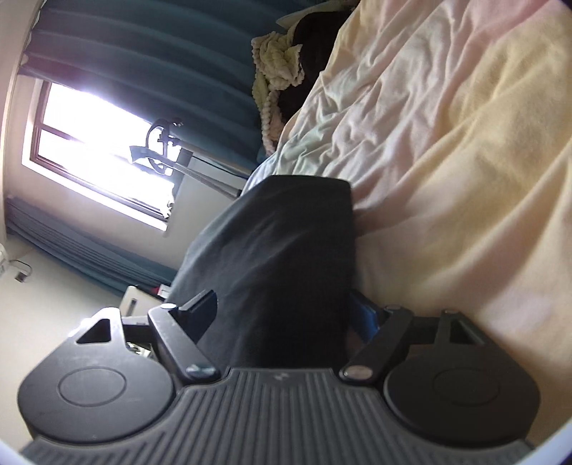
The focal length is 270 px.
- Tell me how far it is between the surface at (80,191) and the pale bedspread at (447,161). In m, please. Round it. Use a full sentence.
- The distance separating the surface at (80,191) and the pale bedspread at (447,161) is roughly 2.16 metres.
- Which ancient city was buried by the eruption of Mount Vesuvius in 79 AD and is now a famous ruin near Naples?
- It was Pompeii.
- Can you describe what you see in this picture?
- I see a tilted view of a room with my black gripper at the bottom, a smooth dark grey item just beyond it, rumpled pale pink and cream fabric on the right, and a bright window with blue curtains on the left.
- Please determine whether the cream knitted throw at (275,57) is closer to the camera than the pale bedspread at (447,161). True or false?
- False.
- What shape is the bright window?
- Rectangular, with straight edges
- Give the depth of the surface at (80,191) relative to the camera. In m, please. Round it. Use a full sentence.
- The range from the camera to the surface at (80,191) is 1.57 metres.
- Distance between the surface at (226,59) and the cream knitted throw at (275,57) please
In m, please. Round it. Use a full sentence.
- The straight-line distance between the surface at (226,59) and the cream knitted throw at (275,57) is 0.43 metres.
